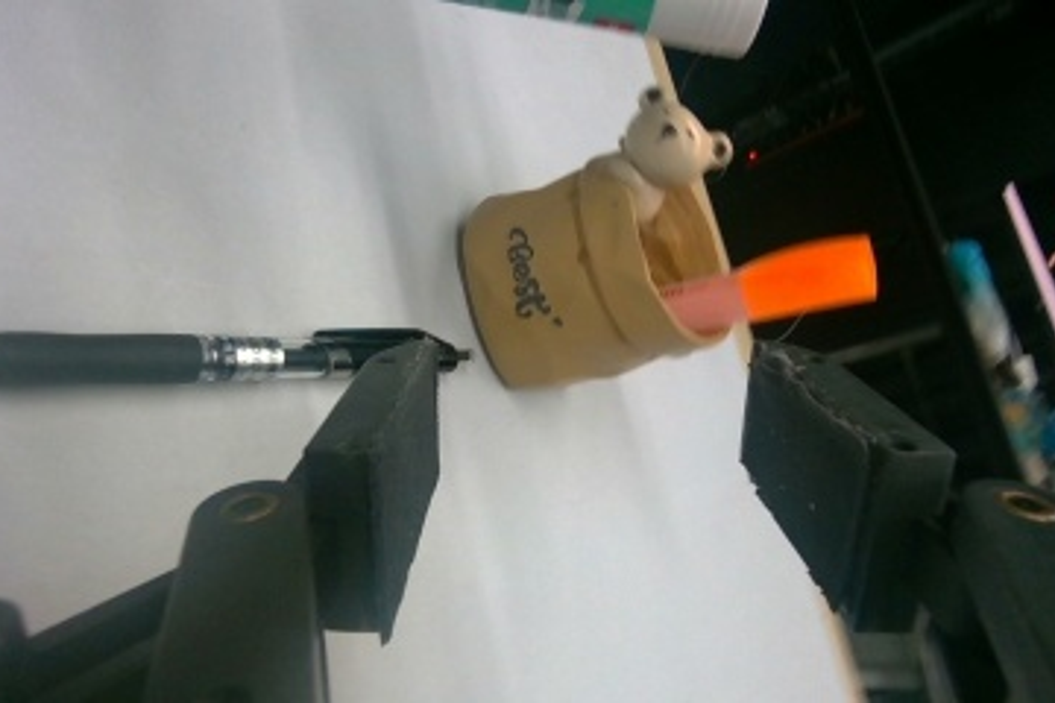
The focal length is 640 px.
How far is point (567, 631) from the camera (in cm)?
23.3
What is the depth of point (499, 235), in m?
0.230
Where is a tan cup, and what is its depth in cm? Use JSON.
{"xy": [564, 268], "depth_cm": 21.2}
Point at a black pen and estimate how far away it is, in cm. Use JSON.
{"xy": [13, 358], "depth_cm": 12.3}
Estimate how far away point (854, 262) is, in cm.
20.6
